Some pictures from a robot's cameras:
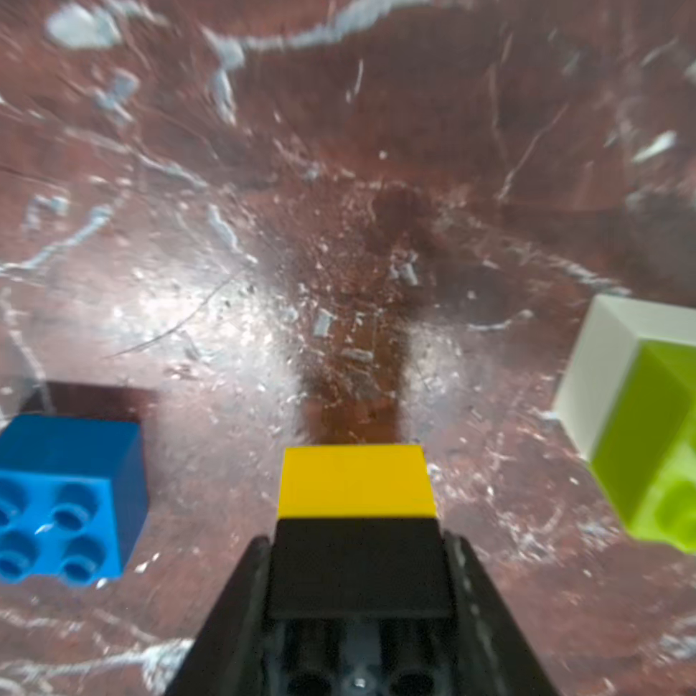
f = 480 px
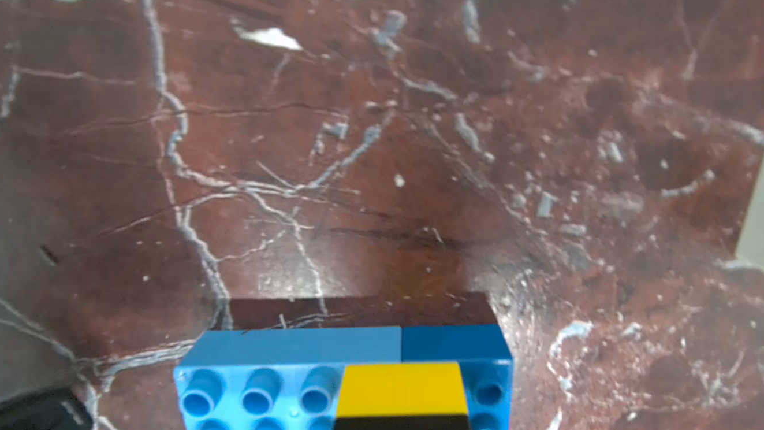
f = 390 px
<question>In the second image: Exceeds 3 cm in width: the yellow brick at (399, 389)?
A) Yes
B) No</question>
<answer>B</answer>
